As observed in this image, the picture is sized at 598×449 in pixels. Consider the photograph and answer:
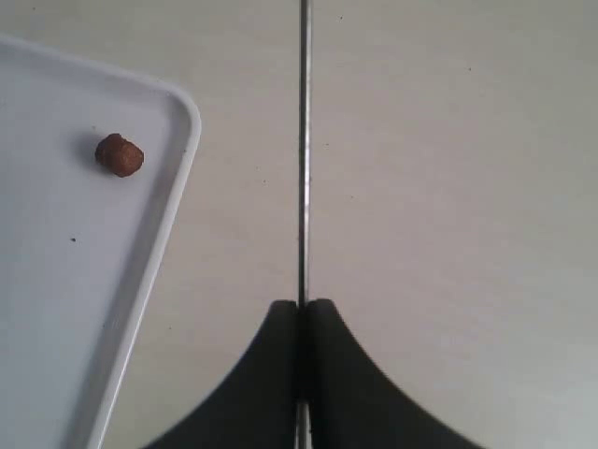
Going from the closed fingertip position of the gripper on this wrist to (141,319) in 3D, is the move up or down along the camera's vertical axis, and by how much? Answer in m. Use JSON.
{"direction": "down", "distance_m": 0.028}

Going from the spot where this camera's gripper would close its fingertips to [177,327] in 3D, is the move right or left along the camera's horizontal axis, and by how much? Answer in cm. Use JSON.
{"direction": "left", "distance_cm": 7.0}

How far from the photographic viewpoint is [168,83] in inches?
11.52

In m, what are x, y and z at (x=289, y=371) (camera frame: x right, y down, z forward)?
(-0.002, 0.030, 0.084)

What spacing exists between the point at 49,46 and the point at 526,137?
0.338 m

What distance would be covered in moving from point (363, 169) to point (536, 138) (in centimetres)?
14.3

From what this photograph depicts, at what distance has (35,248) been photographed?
256mm

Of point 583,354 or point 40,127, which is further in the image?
point 583,354

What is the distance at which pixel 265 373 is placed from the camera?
8.2cm

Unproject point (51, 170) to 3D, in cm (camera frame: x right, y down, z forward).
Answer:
(-14.3, -2.1, 27.0)

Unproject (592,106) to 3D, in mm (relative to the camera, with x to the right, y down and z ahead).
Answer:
(238, -82, 375)

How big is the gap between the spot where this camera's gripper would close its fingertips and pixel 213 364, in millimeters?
159

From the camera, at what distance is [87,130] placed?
0.923 ft

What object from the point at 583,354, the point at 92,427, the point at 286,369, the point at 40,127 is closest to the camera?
the point at 286,369

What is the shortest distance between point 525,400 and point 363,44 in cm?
26.5

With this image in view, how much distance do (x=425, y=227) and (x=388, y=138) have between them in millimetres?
67

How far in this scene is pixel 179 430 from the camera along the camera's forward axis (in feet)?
0.215

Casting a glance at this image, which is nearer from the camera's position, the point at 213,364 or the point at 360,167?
the point at 213,364

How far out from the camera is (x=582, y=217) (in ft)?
1.118

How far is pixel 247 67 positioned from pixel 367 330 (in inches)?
7.57

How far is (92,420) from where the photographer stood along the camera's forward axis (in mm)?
239

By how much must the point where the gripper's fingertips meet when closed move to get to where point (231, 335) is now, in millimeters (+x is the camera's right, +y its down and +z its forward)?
(-40, 40, 147)

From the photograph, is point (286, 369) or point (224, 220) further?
point (224, 220)

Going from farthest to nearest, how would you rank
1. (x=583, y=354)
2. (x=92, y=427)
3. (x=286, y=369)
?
(x=583, y=354) > (x=92, y=427) > (x=286, y=369)

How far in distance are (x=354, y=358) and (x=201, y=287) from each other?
0.197 m

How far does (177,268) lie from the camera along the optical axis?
0.271m

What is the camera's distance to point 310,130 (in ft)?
1.032
